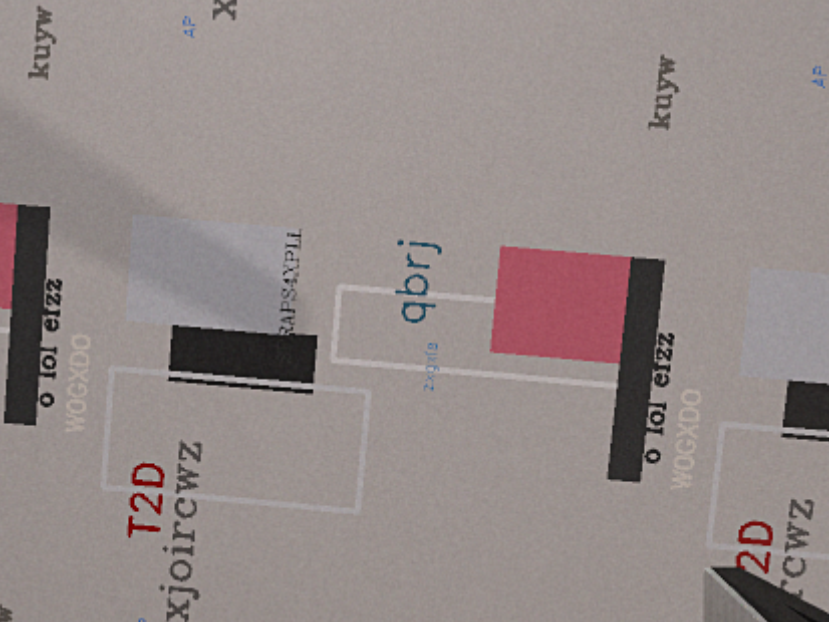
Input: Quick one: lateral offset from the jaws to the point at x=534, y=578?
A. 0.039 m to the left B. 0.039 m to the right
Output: B
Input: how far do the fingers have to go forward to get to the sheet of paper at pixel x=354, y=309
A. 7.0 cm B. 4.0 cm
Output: B
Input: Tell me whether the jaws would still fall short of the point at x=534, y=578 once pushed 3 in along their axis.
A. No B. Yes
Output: A
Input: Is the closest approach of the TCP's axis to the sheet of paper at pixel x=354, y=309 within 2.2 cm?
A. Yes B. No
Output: B
